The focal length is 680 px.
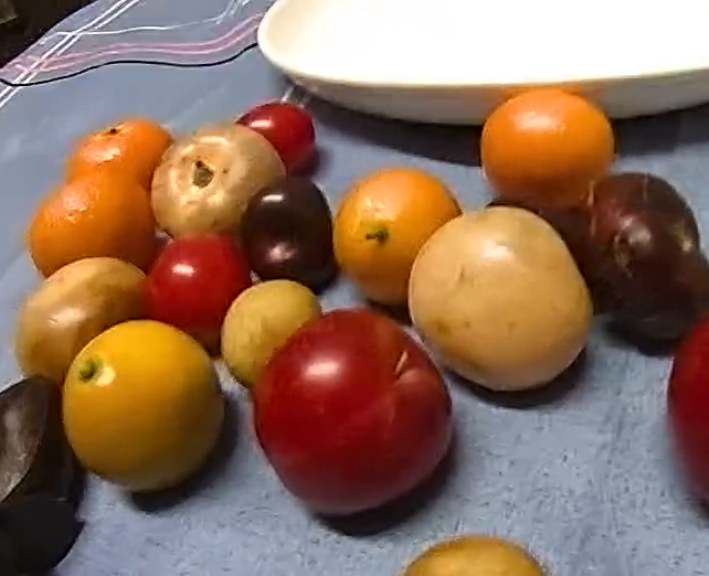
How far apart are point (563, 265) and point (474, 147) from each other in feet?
0.35

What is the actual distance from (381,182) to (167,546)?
0.328 feet

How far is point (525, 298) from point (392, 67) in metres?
0.19

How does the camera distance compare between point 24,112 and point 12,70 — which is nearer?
point 24,112

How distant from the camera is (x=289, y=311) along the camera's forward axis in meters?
0.16

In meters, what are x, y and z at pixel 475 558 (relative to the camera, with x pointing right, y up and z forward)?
(0.018, -0.042, 0.099)

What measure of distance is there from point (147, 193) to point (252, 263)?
2.21 inches

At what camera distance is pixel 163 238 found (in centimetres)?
22.2

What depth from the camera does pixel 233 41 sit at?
1.272 ft

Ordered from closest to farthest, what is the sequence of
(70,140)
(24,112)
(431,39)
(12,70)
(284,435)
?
(284,435), (431,39), (70,140), (24,112), (12,70)

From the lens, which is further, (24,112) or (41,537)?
(24,112)

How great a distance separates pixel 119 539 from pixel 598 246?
0.422 feet

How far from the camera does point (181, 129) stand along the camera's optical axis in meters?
0.31

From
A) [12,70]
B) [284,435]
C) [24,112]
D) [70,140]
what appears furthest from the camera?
[12,70]

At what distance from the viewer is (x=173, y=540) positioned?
0.469 feet

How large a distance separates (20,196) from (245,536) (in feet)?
0.83

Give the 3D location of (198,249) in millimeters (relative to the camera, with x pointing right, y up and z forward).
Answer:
(-43, 11, 184)

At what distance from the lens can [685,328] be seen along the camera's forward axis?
14.0cm

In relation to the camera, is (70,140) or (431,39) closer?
(431,39)

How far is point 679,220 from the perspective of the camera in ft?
0.47

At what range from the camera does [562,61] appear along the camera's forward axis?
272mm

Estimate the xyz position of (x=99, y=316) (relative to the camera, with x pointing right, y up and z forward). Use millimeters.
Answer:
(-70, -5, 177)

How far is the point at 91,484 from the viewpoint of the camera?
163mm
